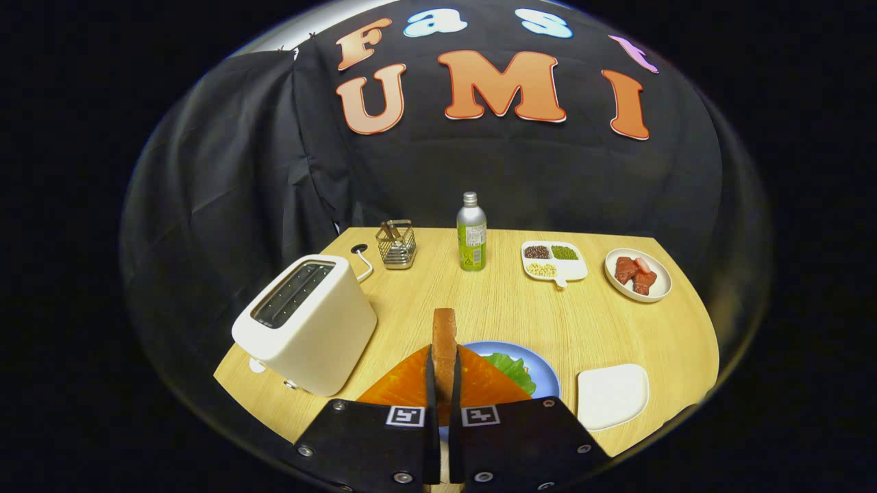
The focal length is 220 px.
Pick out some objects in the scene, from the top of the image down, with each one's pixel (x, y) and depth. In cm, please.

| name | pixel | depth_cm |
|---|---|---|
| green silver bottle | [471, 219] | 45.7 |
| metal wire basket | [395, 238] | 50.5 |
| red meat piece | [626, 268] | 42.7 |
| white divided plate | [567, 270] | 47.7 |
| white toaster | [311, 325] | 22.4 |
| green lettuce leaf | [514, 370] | 27.3 |
| blue plate | [547, 381] | 25.1 |

